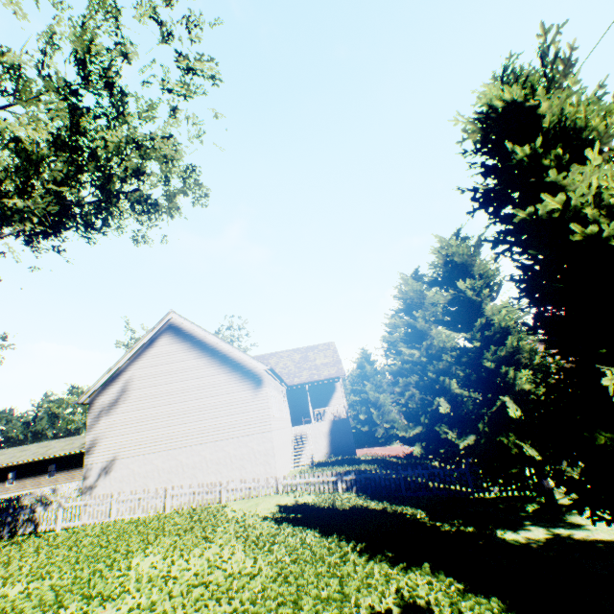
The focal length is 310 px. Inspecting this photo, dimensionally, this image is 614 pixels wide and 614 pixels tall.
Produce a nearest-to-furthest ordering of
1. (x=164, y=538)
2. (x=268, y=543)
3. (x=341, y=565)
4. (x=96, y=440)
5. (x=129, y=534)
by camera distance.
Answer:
(x=341, y=565) < (x=268, y=543) < (x=164, y=538) < (x=129, y=534) < (x=96, y=440)

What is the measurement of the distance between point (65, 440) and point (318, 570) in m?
50.7

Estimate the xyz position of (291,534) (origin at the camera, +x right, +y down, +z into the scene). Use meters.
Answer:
(-0.46, 6.59, 8.88)

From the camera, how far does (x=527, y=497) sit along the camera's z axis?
930 cm

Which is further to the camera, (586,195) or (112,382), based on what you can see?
(112,382)

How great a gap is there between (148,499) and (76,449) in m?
32.7

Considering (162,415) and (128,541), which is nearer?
(128,541)

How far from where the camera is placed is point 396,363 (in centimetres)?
2177

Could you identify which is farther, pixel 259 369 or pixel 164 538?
pixel 259 369

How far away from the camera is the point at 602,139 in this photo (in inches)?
261

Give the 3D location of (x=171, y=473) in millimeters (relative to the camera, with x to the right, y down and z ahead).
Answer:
(-7116, 8726, 16094)

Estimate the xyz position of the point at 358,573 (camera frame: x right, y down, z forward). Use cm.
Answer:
(111, 577, 665)

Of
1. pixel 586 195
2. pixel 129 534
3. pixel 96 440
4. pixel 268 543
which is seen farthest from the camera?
pixel 96 440

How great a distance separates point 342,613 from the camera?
5.37 meters

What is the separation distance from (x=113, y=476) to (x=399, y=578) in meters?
16.0

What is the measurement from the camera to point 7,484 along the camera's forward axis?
37.5 meters

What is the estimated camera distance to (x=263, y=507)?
12211 mm

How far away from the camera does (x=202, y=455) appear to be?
53.5 feet

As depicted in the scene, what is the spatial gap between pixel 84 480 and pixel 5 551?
14.3ft

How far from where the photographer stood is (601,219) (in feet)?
19.1

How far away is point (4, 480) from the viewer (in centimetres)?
3772

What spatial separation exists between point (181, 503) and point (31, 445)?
149 feet

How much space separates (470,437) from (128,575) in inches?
420
